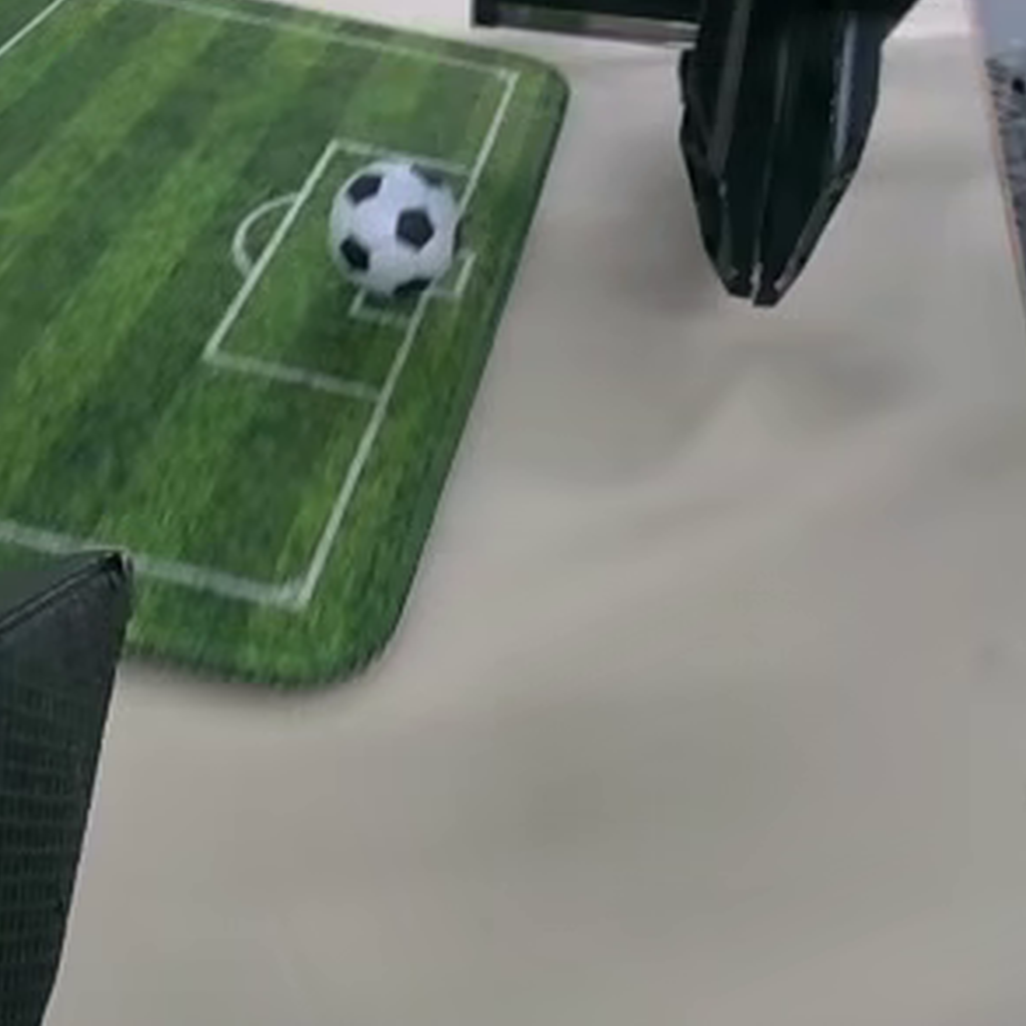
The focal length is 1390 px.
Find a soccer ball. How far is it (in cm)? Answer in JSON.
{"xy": [397, 215], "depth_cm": 22.2}
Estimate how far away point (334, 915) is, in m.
0.15
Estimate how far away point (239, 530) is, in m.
0.19
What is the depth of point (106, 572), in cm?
9.8
